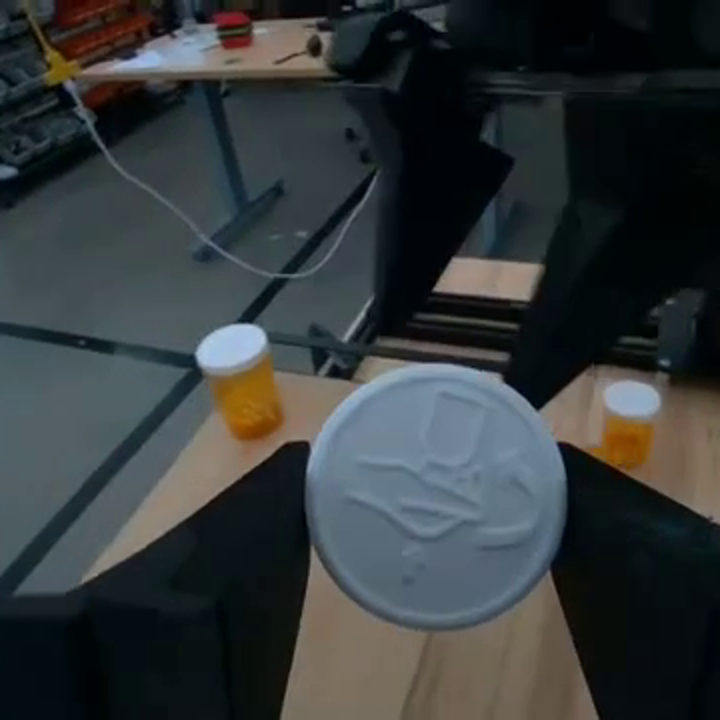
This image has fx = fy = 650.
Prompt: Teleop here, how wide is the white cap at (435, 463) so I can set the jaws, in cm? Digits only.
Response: 3.6

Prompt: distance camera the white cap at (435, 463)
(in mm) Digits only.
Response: 90

